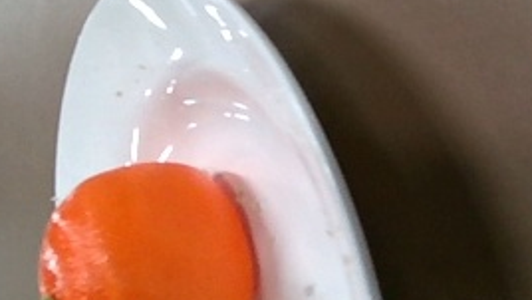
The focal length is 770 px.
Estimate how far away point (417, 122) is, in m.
0.191
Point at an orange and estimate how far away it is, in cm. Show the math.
Location: (147, 239)
Edge pixels: (40, 283), (255, 283)
Apparent size = 255 − 40 = 215 px
Actual size ≈ 6.4 cm
Distance from the camera = focal length × actual size ÷ apparent size = 770 × 6.4 ÷ 215 = 22.9 cm
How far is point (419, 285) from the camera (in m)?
0.195
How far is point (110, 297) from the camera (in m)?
0.213
